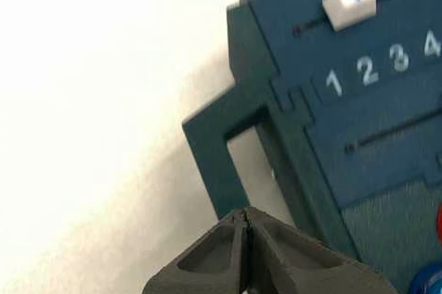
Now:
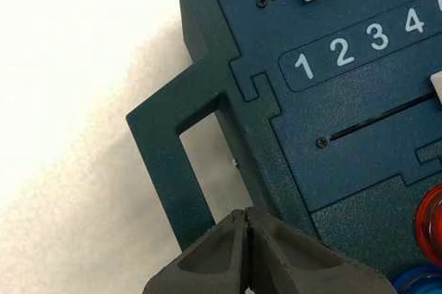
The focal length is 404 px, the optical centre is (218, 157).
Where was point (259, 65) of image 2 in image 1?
[295, 81]
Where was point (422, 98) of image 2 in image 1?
[440, 110]
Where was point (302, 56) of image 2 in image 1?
[332, 73]
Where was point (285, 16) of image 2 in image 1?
[317, 41]
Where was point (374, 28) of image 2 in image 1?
[396, 49]
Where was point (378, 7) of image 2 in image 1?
[399, 33]
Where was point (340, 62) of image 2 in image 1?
[366, 78]
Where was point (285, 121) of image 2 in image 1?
[317, 130]
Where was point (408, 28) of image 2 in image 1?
[426, 49]
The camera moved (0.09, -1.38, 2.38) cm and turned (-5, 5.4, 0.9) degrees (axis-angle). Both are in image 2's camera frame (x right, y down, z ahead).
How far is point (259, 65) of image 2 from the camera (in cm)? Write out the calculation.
In image 1: (295, 81)
Lens distortion: small
Corrected for the turn = (295, 81) rotated by (5, -5.4, -0.9) degrees = (256, 44)
Shift in y = 44 − 65 = -21 px
Pixels from centre = 44 − 157 = -113 px
Depth = (focal length × move down − pixels from centre × move ahead) / shift = (404 × (-1.38) − (-113) × 2.38) / (-21) = (-557.52 − (-268.94)) / (-21) = -288.58 / (-21) = 13.7 cm
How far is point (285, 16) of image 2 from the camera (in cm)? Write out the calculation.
In image 1: (317, 41)
Lens distortion: small
Corrected for the turn = (317, 41) rotated by (5, -5.4, -0.9) degrees = (278, 3)
Shift in y = 3 − 16 = -13 px
Pixels from centre = 3 − 157 = -154 px
Depth = (focal length × move down − pixels from centre × move ahead) / shift = (404 × (-1.38) − (-154) × 2.38) / (-13) = (-557.52 − (-366.52)) / (-13) = -191 / (-13) = 14.7 cm
